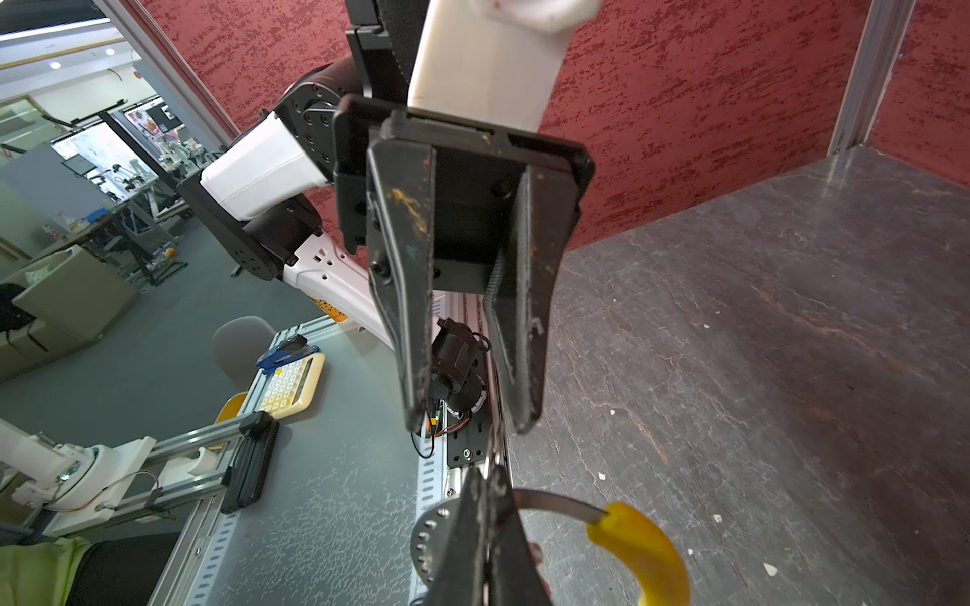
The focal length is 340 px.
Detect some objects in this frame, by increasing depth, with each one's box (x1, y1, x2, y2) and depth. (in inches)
yellow calculator: [258, 353, 325, 419], 27.4 in
blue stapler: [256, 334, 320, 376], 30.0 in
gray chair: [212, 316, 276, 392], 40.1 in

